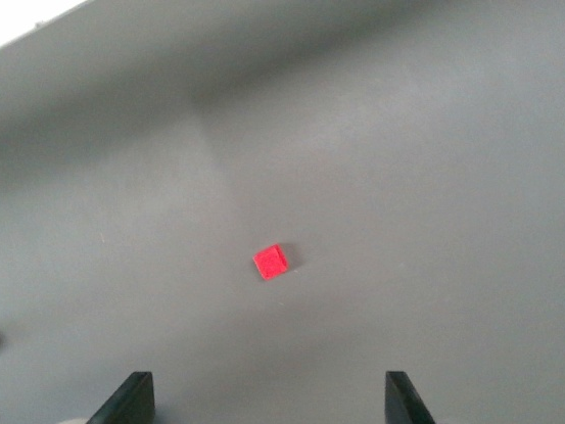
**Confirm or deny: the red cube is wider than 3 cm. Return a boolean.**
True

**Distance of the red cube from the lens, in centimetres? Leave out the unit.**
56

